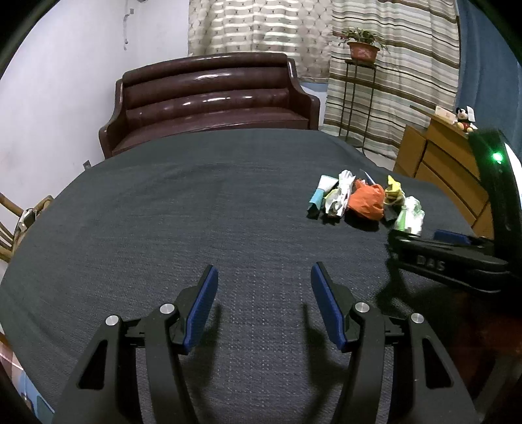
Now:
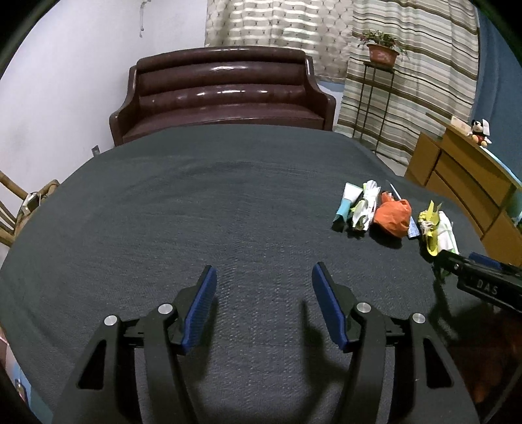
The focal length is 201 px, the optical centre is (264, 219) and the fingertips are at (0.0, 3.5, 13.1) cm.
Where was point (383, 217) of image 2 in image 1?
[355, 202]
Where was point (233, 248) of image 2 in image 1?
[210, 239]
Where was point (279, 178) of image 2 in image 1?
[255, 175]
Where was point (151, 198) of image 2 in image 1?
[137, 202]
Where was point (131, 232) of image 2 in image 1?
[121, 233]
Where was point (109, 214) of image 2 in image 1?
[101, 219]
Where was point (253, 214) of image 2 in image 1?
[229, 208]
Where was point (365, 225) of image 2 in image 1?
[339, 211]
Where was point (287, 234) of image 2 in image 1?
[262, 224]
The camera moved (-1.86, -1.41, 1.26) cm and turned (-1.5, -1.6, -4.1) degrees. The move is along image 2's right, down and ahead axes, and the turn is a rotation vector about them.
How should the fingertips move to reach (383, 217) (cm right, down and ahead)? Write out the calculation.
In image 1: (355, 202)
Lens distortion: too large to triangulate
Depth ≈ 17.3 cm
Right of the camera ≈ 11.7 cm
Down from the camera ≈ -0.1 cm
Offset = (right, down, depth) - fingertips = (11.7, -0.1, 17.3) - (0.0, 3.5, 13.1) = (11.7, -3.6, 4.2) cm
Would closing now pinch that exact spot? no
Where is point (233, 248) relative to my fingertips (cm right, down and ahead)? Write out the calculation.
In image 1: (210, 239)
Lens distortion: too large to triangulate
Depth ≈ 16.8 cm
Right of the camera = (x - centre x) · depth / focal length = (233 - 264) · 16.8 / 201 = -2.6 cm
Down from the camera = (y - centre y) · depth / focal length = (248 - 219) · 16.8 / 201 = 2.4 cm
Offset = (right, down, depth) - fingertips = (-2.6, 2.4, 16.8) - (0.0, 3.5, 13.1) = (-2.6, -1.1, 3.7) cm
Would closing now pinch that exact spot? no
